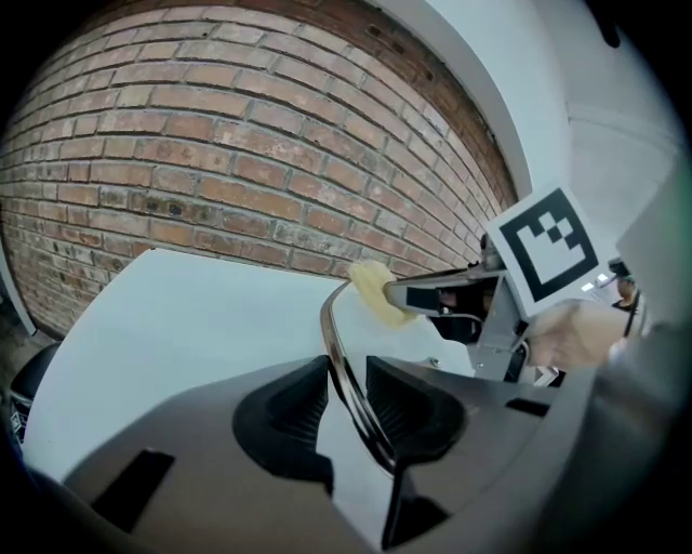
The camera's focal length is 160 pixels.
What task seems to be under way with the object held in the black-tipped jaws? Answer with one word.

Cleaning

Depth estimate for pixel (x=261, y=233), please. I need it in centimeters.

roughly 35 cm

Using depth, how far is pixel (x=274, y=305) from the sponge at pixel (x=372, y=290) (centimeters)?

roughly 14 cm

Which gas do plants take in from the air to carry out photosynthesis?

Plants take in carbon dioxide for photosynthesis.

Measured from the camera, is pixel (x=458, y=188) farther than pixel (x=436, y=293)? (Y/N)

Y

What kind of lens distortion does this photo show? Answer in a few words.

Strong fisheye distortion with dark corners

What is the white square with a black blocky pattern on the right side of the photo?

It is a fiducial marker, a printed tag that cameras can track.

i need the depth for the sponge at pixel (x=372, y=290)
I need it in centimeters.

roughly 19 cm

